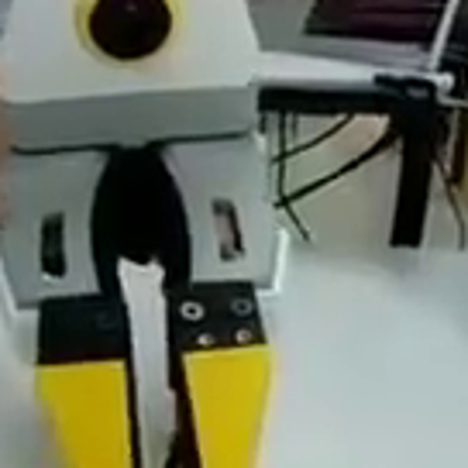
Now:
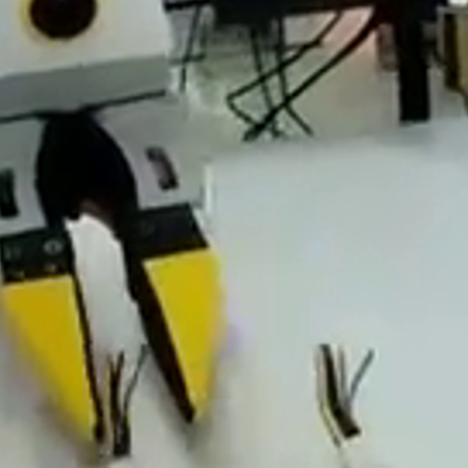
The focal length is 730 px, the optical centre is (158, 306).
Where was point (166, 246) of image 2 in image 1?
moved
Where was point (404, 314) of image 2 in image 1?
out of view
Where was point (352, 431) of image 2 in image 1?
out of view
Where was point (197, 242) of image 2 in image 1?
moved
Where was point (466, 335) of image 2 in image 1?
out of view
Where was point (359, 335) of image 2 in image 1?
out of view
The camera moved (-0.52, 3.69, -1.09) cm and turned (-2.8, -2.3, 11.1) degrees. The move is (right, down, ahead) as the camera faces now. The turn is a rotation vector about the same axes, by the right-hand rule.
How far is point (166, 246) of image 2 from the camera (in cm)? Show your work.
Same point in image 1: it moved, so can't triangulate
Estimated depth ≈ 22.0 cm
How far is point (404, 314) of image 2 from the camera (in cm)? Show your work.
Same point in image 1: out of view, so can't triangulate
Estimated depth ≈ 27.8 cm
